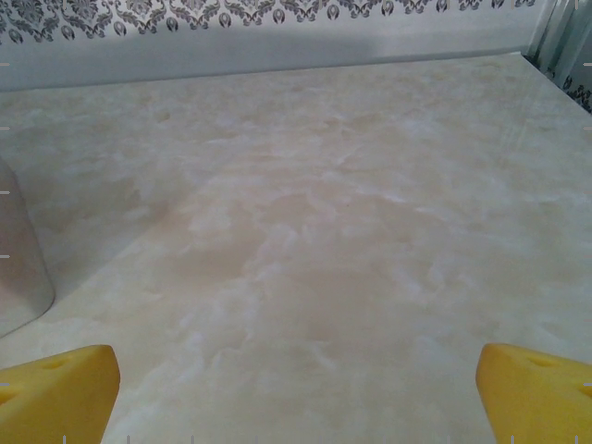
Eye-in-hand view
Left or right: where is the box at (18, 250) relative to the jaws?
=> left
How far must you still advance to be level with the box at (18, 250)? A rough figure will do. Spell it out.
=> four inches
